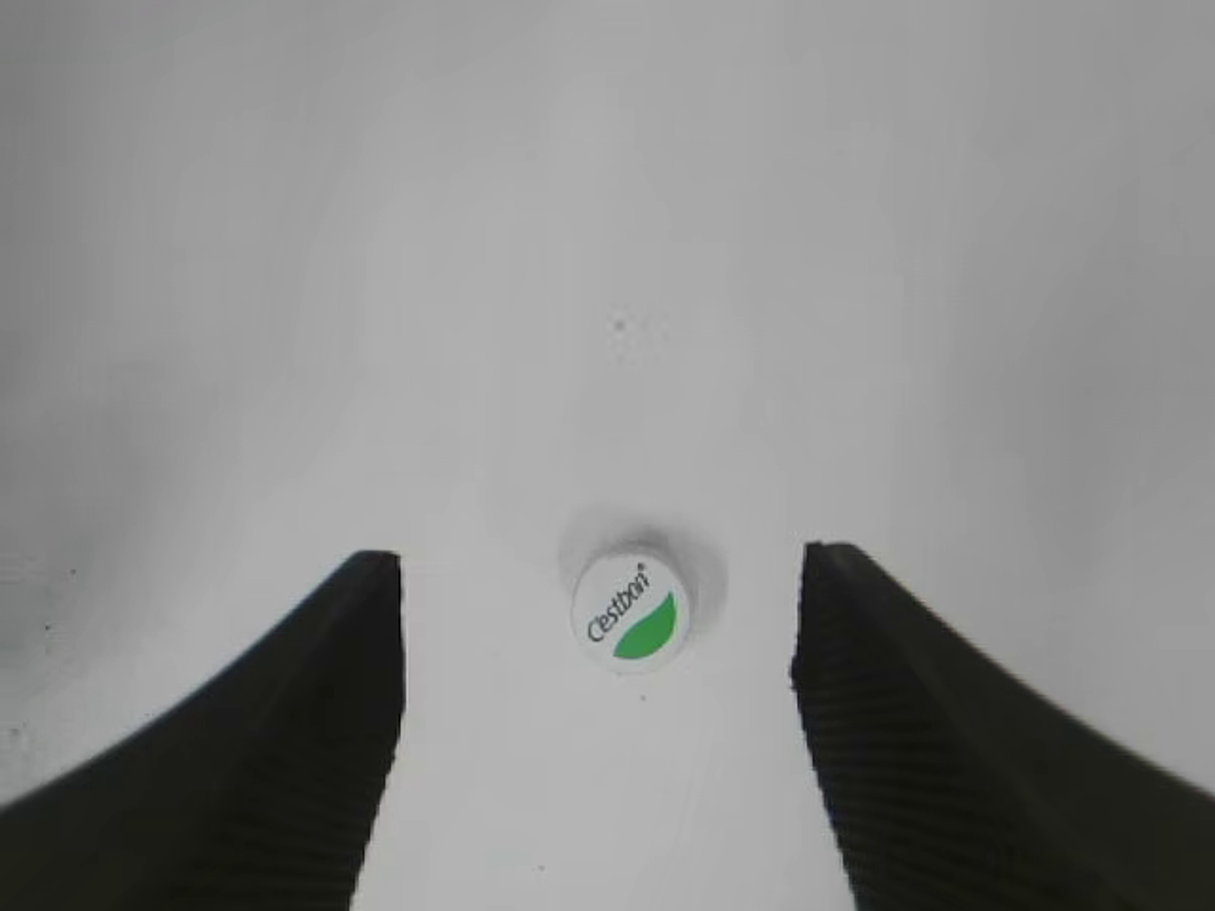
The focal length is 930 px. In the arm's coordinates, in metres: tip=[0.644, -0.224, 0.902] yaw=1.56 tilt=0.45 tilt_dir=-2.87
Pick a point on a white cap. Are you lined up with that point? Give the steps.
White cap: pixel (631, 596)
Spot straight below the gripper: (655, 522)
Offset right in the image ≈ -0.006 m
Offset up in the image ≈ -0.017 m
Image right, in the arm's axes = (cos(yaw), sin(yaw)) = (cos(1.56), sin(1.56)) = (0.011, 1.000)
Image up, in the arm's axes = (-sin(yaw), cos(yaw)) = (-1.000, 0.011)
Move = offset right × image right + offset up × image up = -0.006 × (0.011, 1.000) + (-0.017) × (-1.000, 0.011) = (0.017, -0.006) m
Target = tip + move = (0.644, -0.224) + (0.017, -0.006) = (0.661, -0.230) m
Distance to move = √(0.017² + (-0.006)²) = 0.018 m
Lined up (within 0.02 m)? 0.018 < 0.02, so yes
